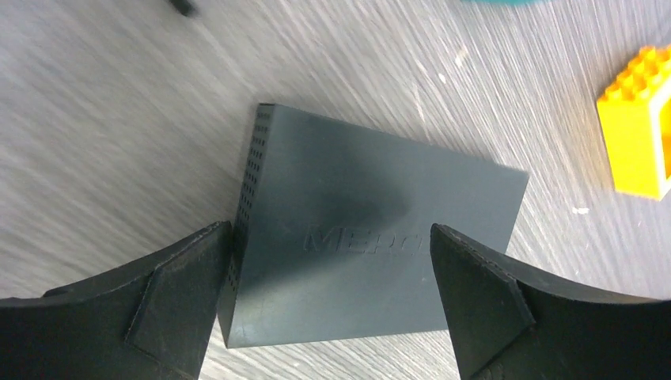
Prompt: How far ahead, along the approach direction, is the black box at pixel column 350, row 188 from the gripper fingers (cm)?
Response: 1.2 centimetres

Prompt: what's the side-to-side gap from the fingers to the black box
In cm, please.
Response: 0.9 centimetres to the right

